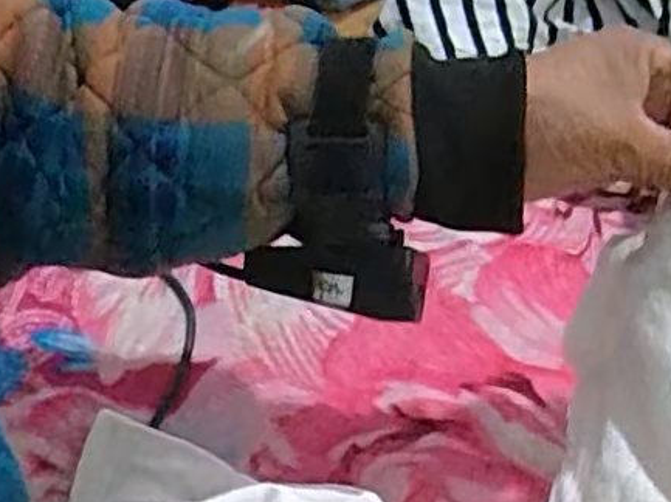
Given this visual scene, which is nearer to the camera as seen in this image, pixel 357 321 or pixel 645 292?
pixel 645 292

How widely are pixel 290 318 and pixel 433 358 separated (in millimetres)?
82

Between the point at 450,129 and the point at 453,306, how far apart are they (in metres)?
0.183

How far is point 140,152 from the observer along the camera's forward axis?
0.354m

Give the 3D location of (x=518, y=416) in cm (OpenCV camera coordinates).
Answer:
(9.5, 8.5, 51.0)

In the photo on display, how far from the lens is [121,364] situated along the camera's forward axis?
534 mm

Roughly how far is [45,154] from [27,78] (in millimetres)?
30

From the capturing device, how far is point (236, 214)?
14.30 inches

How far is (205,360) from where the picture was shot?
535 mm

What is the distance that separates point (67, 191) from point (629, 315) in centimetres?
23.0

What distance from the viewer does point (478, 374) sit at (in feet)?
1.717

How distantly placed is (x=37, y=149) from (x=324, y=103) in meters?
0.109

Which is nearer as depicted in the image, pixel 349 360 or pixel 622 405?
pixel 622 405

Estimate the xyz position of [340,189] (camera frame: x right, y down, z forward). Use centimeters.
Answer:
(0.2, -2.4, 37.6)

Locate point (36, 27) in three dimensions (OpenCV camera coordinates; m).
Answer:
(-0.114, -0.085, 0.362)

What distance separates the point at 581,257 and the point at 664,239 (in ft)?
0.619

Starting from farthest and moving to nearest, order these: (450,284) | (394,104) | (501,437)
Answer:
(450,284), (501,437), (394,104)

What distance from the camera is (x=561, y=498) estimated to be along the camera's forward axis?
0.429 metres

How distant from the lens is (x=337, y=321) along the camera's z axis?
541 mm

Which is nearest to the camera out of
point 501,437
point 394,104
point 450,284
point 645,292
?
point 394,104

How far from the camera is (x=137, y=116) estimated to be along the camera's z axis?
35.6 cm

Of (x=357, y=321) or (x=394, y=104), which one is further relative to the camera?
(x=357, y=321)

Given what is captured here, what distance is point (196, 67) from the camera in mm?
360
